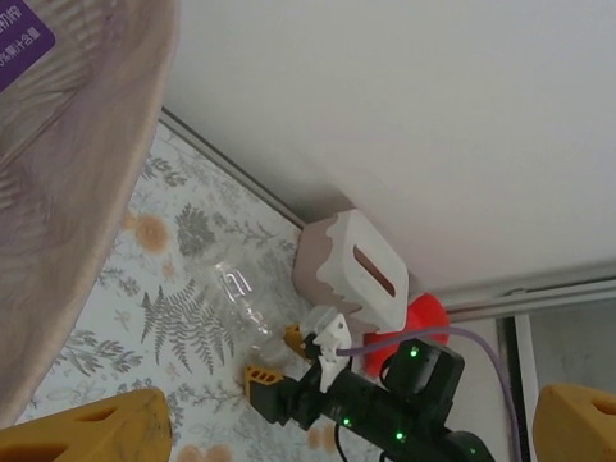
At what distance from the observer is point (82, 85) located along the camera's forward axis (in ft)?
0.57

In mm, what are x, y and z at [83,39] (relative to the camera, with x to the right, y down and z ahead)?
(-82, -71, 188)

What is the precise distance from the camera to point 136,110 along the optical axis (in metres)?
0.16

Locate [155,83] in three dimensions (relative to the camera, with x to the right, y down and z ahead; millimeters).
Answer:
(-49, -47, 165)

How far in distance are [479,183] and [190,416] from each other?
0.48 meters

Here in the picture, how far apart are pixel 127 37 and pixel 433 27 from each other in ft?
1.27

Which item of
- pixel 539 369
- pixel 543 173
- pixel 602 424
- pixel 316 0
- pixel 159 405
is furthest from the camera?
pixel 539 369

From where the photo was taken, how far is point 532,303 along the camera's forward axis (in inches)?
36.53

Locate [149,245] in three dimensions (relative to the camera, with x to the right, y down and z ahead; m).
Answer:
(-0.161, 0.014, 0.525)

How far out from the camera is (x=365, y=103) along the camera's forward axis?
0.59m

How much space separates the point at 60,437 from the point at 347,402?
492 mm

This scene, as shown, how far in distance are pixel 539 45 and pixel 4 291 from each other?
20.50 inches

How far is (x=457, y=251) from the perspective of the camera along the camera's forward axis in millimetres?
886

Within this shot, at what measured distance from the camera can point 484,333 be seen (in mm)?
1026

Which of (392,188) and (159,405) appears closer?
(159,405)

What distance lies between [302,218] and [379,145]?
22.3cm

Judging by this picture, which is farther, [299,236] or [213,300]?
[299,236]

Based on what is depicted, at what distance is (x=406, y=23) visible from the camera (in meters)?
0.49

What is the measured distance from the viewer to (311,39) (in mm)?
517

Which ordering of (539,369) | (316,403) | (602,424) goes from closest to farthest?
(602,424)
(316,403)
(539,369)

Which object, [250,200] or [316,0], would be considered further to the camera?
[250,200]

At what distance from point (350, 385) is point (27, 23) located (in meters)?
0.47

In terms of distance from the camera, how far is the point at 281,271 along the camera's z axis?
69.4 centimetres
